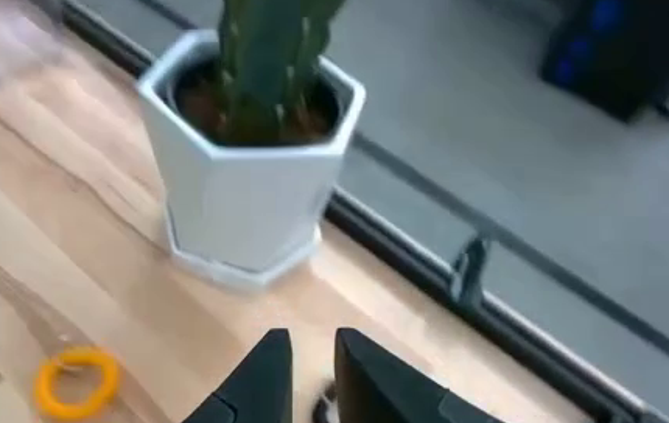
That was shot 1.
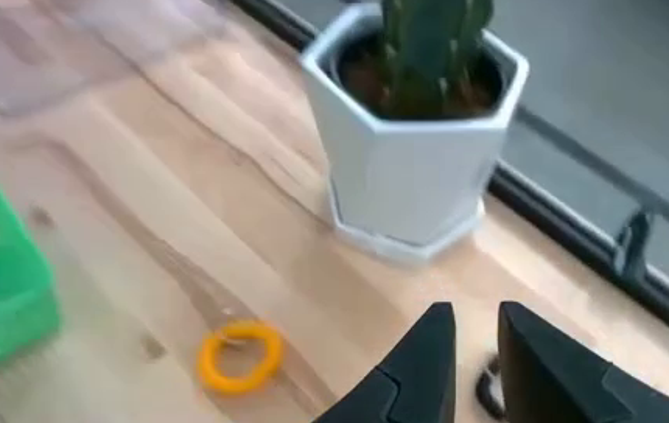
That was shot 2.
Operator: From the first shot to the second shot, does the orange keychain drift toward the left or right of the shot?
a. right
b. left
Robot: a
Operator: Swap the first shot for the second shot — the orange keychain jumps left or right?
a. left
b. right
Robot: b
